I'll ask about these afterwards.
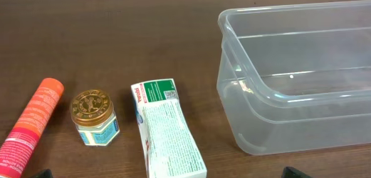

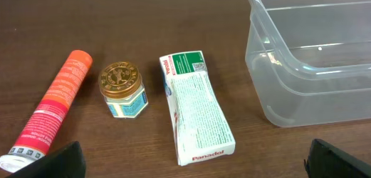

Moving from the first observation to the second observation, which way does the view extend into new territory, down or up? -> down
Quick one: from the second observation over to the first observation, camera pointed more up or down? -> up
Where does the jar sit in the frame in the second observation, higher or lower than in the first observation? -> higher
